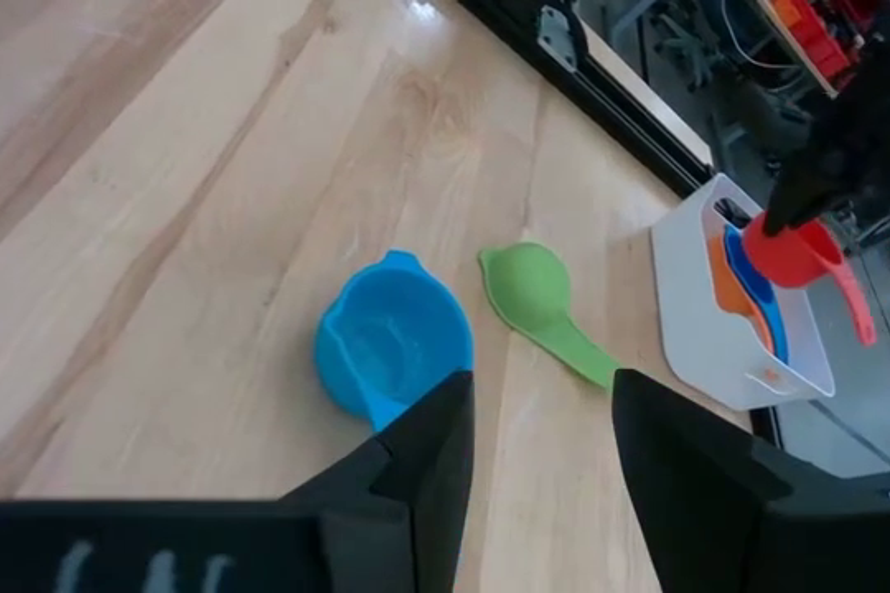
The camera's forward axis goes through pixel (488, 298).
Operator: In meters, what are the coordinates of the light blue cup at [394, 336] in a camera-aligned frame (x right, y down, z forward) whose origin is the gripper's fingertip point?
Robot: -0.059, 0.000, 0.164
